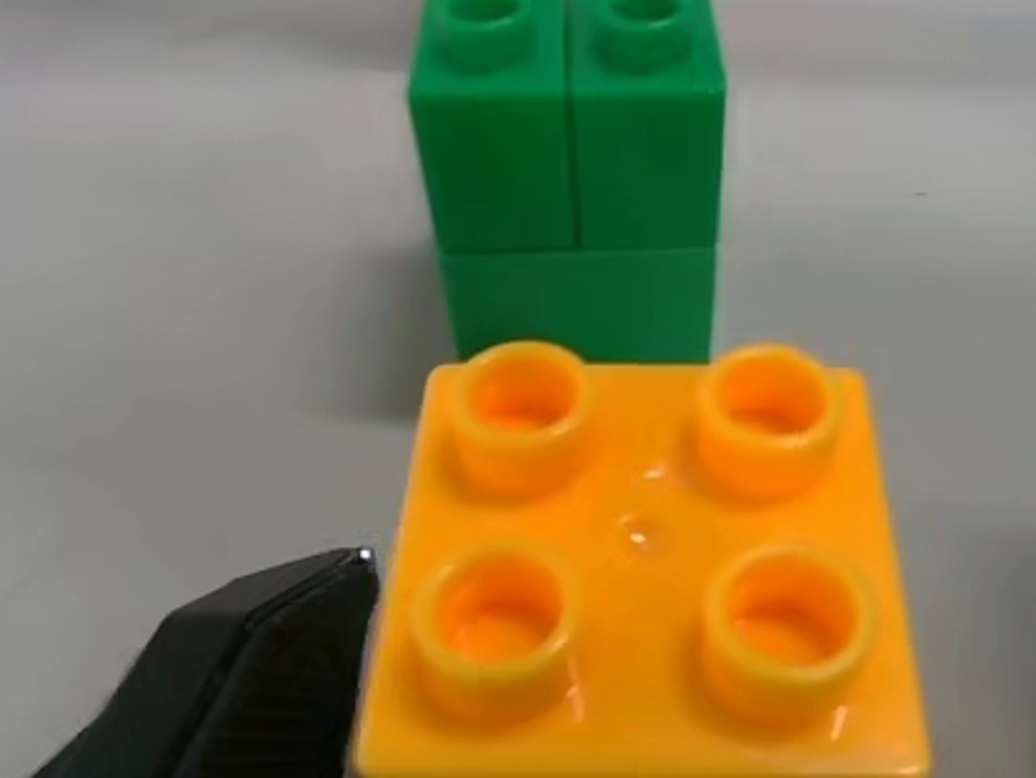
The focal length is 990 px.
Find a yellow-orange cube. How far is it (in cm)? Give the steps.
Position in the image: (646, 739)
Edge pixels: (376, 646), (909, 646)
Size in pixels = 909 − 376 = 533 px
True size ≈ 3.5 cm
Distance from the camera = focal length × true size / size in pixels = 990 × 3.5 / 533 = 6.5 cm
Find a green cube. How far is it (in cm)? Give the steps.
Position in the image: (491, 46)
Edge pixels: (408, 92), (566, 86)
Size in pixels = √((566 − 408)² + (92 − 86)²) = 158 px
True size ≈ 1.5 cm
Distance from the camera = focal length × true size / size in pixels = 990 × 1.5 / 158 = 9.4 cm
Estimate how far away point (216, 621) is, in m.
0.074
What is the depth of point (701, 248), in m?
0.106
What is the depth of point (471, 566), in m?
0.065
